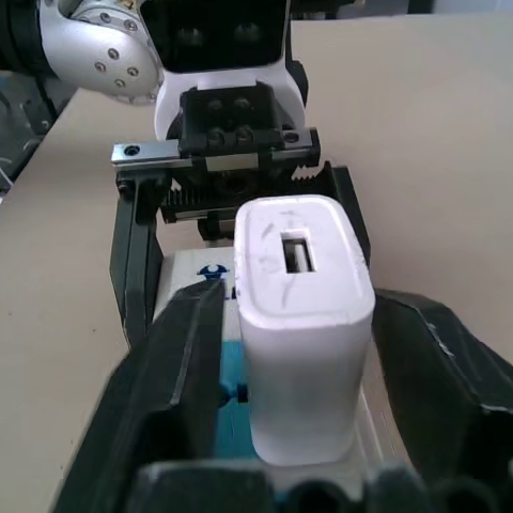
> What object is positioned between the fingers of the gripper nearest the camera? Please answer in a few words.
A white USB charger
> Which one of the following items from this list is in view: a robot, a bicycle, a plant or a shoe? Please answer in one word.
Robot
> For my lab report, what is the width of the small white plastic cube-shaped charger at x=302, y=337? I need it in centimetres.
~2.5 cm.
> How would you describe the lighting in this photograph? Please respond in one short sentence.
The scene is lit well enough for the main objects to be seen clearly.
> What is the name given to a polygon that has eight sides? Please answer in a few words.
An octagon
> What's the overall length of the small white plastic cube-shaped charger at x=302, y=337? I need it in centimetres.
~6.3 cm.
